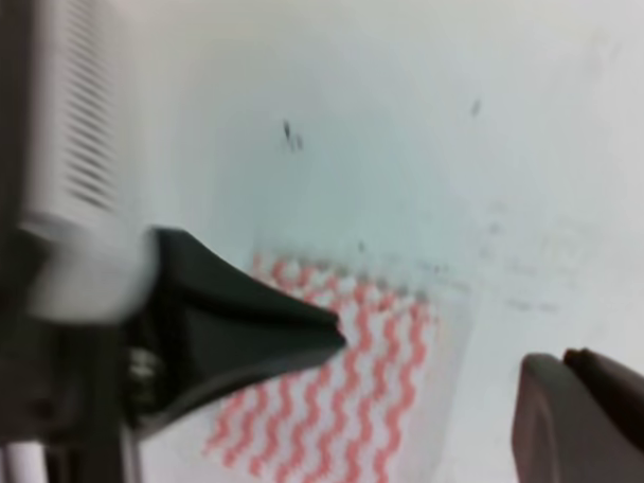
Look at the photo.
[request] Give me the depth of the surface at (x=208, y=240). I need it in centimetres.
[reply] 36.7 centimetres.
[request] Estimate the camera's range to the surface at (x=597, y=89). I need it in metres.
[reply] 0.342 metres.
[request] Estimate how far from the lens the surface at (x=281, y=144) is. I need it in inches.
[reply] 14.6 inches.
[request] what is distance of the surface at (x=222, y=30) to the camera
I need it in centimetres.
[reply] 39.1 centimetres.
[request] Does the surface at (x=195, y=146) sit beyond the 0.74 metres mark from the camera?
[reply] Nope.
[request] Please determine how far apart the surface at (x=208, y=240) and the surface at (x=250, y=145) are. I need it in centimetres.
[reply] 6.0 centimetres.
